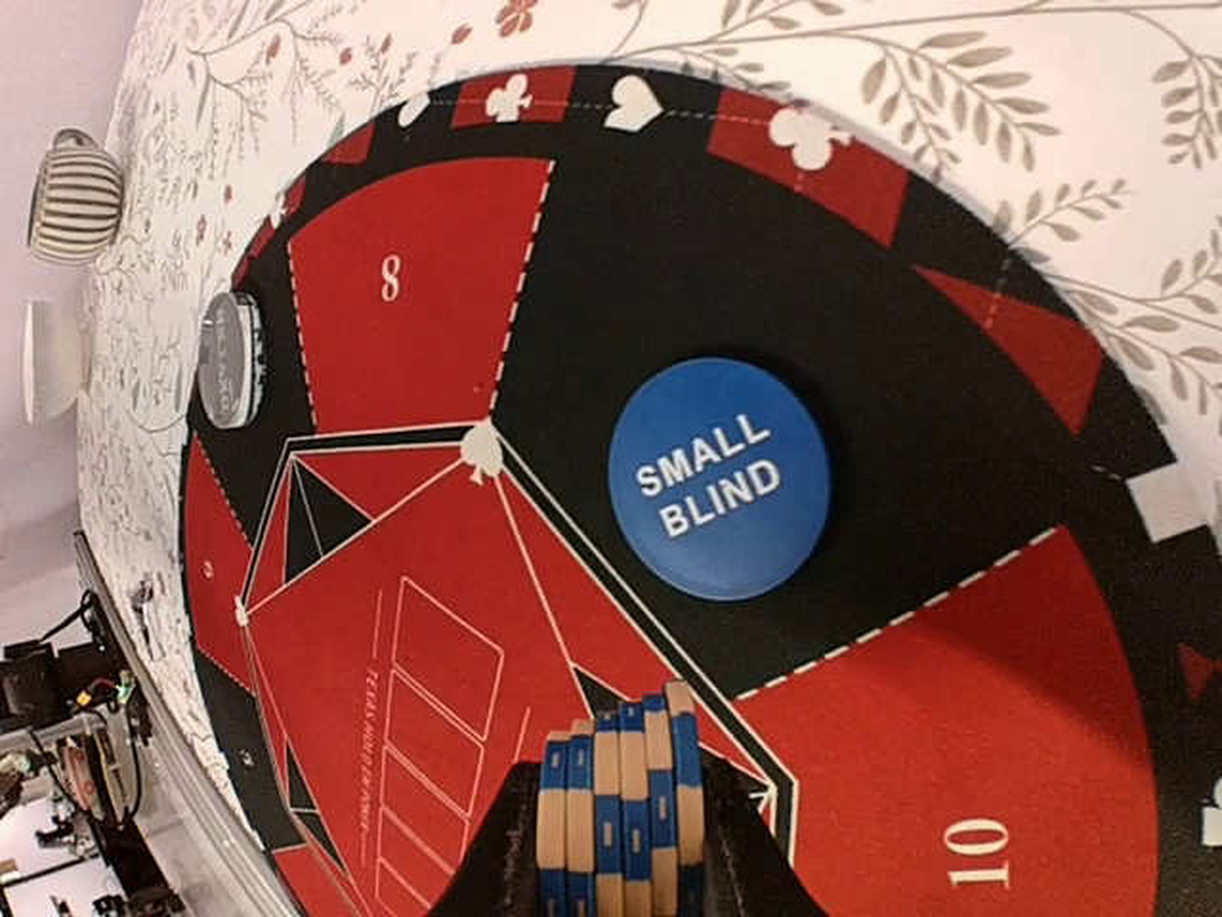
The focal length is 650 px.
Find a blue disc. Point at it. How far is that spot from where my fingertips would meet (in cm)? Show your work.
Where the fingertips would meet: pixel (622, 787), depth: about 9.3 cm
Blue disc: pixel (718, 476), depth: about 12.7 cm
Ahead = object depth - fingertip depth = 12.7 - 9.3 = 3.4 cm
Right of the fingertips: about 1.9 cm
Down from the fingertips: about -4.8 cm
Distance = sqrt(ahead^2 + right^2 + down^2) = sqrt(3.4^2 + 1.9^2 + (-4.8)^2) = 6.2 cm
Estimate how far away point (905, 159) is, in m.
0.104
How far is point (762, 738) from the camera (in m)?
0.129
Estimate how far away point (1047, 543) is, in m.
0.095
